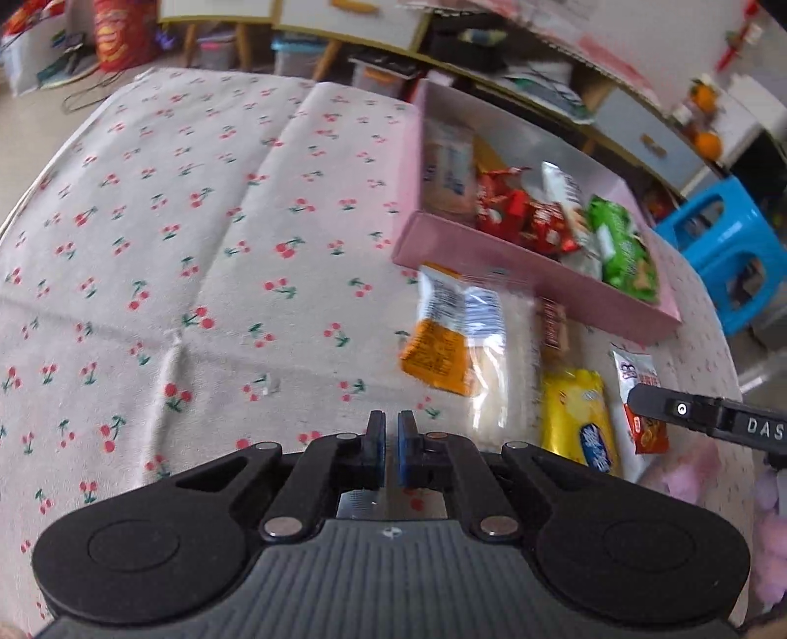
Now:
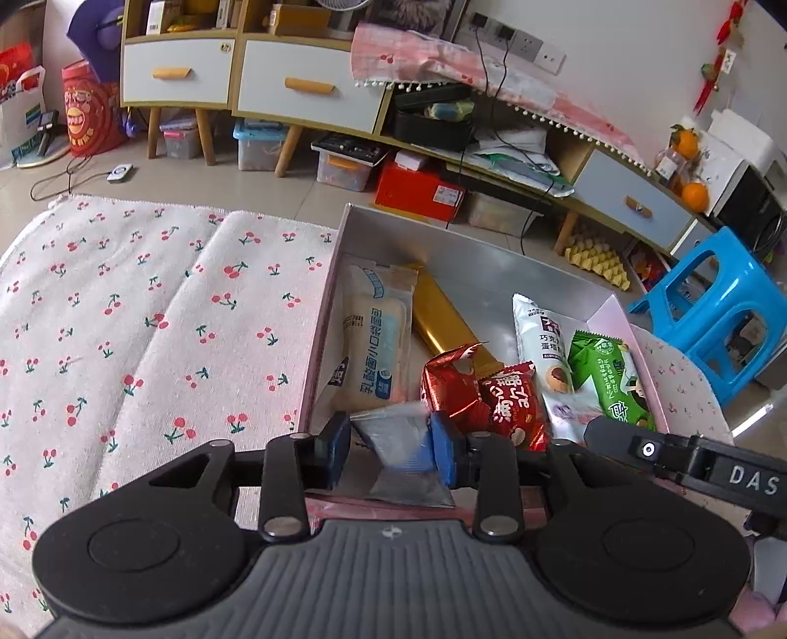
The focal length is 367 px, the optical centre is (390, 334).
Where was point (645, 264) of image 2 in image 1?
[657, 202]
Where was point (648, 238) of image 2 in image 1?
[660, 175]
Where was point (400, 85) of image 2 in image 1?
[438, 10]
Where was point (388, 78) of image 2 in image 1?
[427, 3]
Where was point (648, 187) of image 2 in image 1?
[663, 129]
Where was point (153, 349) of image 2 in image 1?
[273, 160]
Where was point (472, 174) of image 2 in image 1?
[500, 94]
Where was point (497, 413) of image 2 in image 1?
[537, 219]
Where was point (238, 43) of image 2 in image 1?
out of view
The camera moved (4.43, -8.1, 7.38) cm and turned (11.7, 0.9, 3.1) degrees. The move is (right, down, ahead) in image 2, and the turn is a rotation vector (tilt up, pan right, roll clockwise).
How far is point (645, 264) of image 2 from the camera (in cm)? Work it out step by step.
Same point in image 1: (657, 202)
Lens distortion: too large to triangulate
Depth ≈ 116.9 cm
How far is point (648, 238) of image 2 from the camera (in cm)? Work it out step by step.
Same point in image 1: (660, 175)
Lens distortion: too large to triangulate
Depth ≈ 93.8 cm
